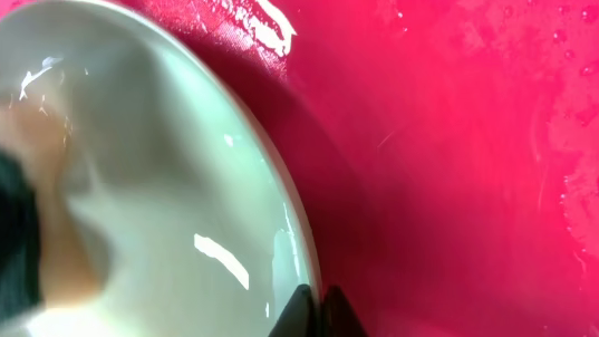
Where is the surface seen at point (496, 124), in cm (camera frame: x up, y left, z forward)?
(1.0, -4.6, 8.2)

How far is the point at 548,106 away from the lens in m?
0.077

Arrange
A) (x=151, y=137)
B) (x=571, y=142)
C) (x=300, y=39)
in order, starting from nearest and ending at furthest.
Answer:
(x=571, y=142)
(x=300, y=39)
(x=151, y=137)

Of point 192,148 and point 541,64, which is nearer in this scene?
point 541,64

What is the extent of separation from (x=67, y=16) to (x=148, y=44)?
0.035 m

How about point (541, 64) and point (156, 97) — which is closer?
point (541, 64)

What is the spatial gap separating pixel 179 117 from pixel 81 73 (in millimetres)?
48

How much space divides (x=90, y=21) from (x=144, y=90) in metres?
0.031

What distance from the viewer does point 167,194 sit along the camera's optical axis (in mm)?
123

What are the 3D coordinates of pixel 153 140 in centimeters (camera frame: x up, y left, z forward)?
(0.9, 4.8, 12.3)

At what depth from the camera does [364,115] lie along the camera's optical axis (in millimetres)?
96

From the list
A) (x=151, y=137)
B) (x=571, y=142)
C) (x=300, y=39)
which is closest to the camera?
(x=571, y=142)

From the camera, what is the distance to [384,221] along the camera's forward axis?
97 mm

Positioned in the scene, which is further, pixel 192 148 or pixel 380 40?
pixel 192 148

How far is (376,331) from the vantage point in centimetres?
10.3

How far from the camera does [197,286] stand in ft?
0.401

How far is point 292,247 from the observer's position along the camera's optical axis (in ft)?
0.335

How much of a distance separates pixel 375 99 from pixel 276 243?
0.161 ft

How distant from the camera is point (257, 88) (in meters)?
0.109

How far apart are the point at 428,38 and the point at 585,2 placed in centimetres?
3.2

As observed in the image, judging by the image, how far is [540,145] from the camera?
78 millimetres

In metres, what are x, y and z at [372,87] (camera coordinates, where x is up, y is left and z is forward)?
(0.021, -0.019, 0.094)

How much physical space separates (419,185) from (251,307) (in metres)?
0.064
